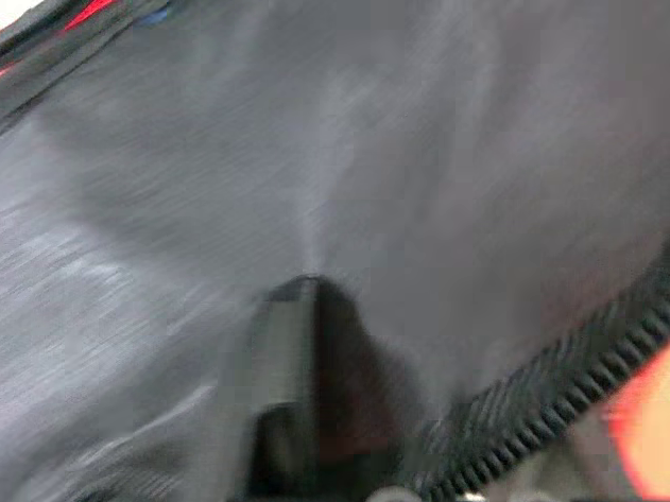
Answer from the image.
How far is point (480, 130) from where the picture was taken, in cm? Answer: Roughly 10.4 cm.
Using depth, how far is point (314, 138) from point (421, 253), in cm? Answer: That's roughly 4.0 cm.
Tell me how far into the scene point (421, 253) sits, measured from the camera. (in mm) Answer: The depth is 102 mm.
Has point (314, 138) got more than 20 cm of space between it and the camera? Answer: No.
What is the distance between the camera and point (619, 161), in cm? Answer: 10.6 cm.
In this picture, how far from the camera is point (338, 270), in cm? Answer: Roughly 10.3 cm.
